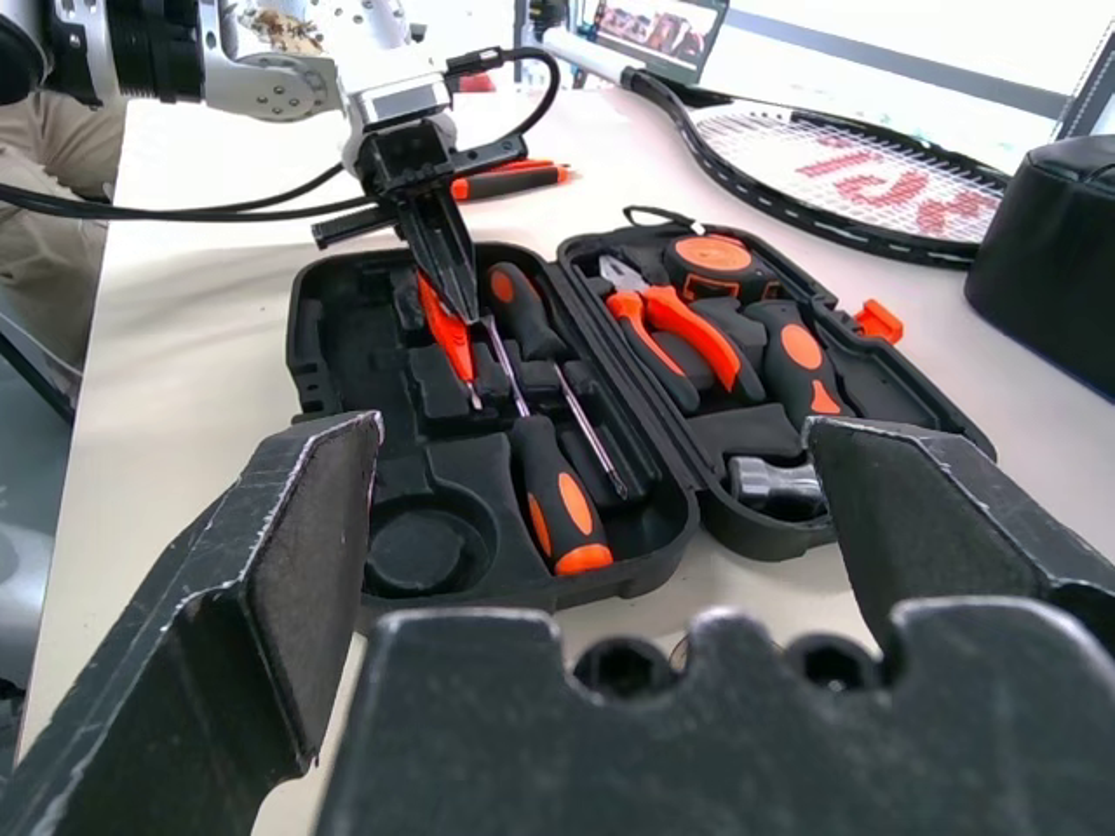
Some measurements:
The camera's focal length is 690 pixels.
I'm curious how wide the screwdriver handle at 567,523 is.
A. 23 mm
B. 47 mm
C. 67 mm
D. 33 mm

A

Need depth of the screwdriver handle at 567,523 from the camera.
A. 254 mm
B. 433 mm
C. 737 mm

A

